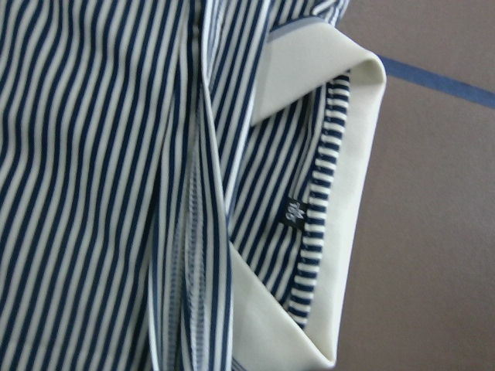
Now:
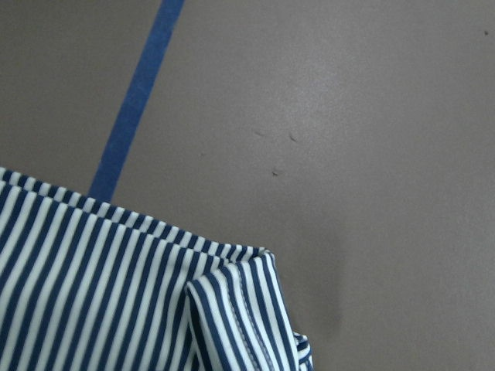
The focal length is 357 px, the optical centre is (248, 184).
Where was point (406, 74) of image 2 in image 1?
out of view
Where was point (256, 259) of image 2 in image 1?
out of view
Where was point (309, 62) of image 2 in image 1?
out of view
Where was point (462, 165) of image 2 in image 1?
out of view
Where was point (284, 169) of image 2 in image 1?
out of view
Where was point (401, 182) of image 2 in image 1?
out of view
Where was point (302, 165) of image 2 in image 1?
out of view
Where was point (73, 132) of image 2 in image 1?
out of view
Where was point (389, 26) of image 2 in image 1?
out of view
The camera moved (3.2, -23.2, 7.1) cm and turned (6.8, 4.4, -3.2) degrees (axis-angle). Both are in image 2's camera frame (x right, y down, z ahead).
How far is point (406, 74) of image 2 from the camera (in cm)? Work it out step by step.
Same point in image 1: out of view, so can't triangulate
Depth ≈ 20.9 cm
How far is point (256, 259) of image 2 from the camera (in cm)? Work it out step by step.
Same point in image 1: out of view, so can't triangulate
Depth ≈ 15.3 cm
